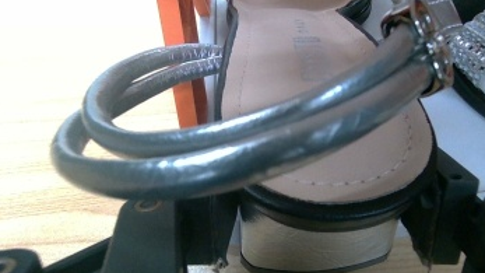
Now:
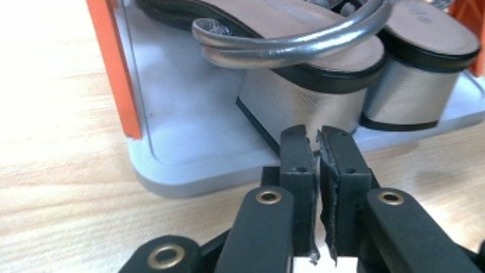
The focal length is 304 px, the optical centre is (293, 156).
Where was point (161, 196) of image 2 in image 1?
hidden
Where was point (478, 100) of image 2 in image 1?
out of view
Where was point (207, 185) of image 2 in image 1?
hidden
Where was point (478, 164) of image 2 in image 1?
out of view
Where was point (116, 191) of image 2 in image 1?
hidden
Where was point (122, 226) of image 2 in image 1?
out of view
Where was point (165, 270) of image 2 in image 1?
on the gripper
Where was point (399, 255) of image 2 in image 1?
on the gripper
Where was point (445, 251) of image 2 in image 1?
on the gripper
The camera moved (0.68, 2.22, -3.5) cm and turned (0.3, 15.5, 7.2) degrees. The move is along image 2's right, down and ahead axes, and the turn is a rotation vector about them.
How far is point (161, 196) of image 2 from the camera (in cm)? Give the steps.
In image 1: hidden, so can't triangulate
Estimated depth: about 13.9 cm
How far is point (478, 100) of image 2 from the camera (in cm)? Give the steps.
In image 1: out of view, so can't triangulate
Estimated depth: about 21.2 cm
